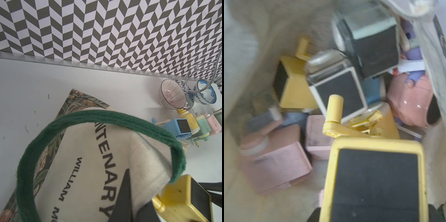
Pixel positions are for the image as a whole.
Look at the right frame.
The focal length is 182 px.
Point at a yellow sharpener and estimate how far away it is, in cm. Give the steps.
Pixel: (374, 205)
Edge pixels: (325, 181), (425, 181)
Apparent size = 425 − 325 = 100 px
Real size ≈ 4.2 cm
Depth = focal length × real size / apparent size = 182 × 4.2 / 100 = 7.6 cm
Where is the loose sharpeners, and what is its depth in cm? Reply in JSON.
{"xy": [276, 165], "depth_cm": 23.2}
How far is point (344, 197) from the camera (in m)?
0.075
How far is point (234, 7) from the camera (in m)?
0.120
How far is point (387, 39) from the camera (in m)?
0.183
